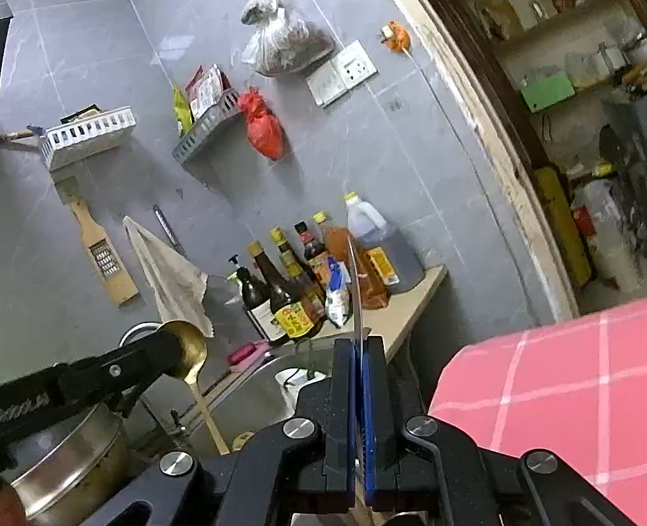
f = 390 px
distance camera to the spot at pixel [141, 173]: 39.1in
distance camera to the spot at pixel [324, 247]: 40.5in
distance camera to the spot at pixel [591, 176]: 60.6in
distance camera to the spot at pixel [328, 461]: 2.9in
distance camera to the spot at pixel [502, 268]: 32.3in
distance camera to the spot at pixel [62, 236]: 31.3in
